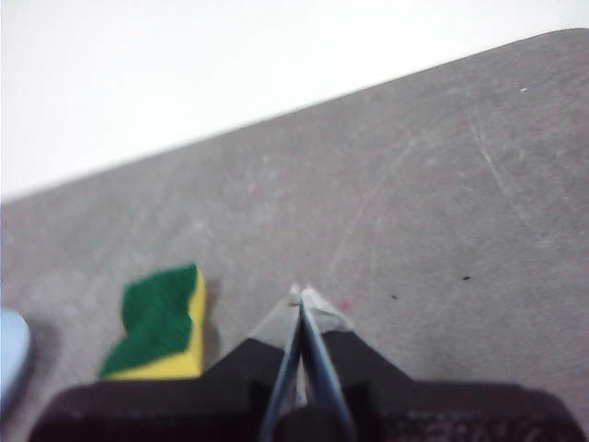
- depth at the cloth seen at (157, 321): 12.3 in
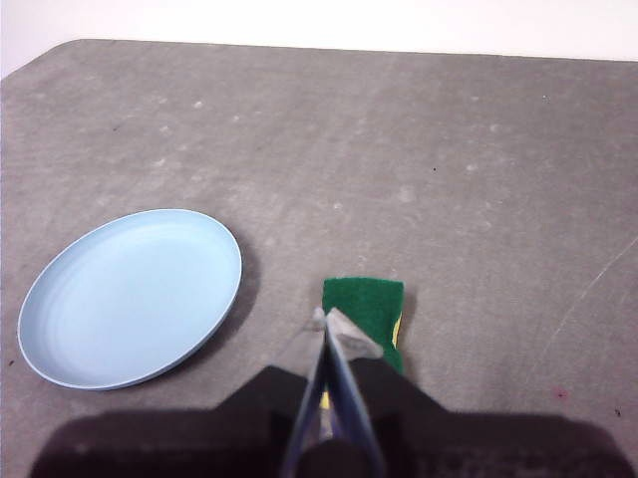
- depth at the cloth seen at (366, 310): 13.9 in
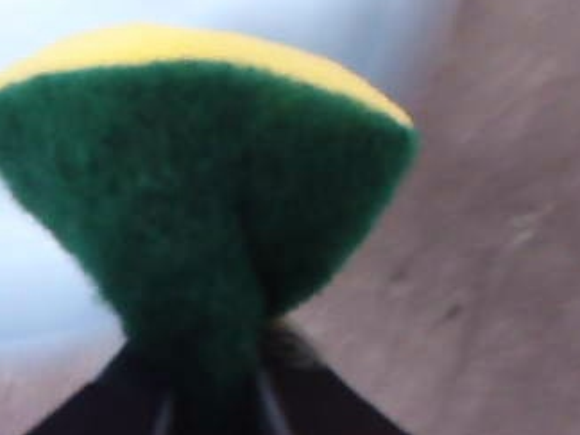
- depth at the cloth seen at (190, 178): 4.0 in
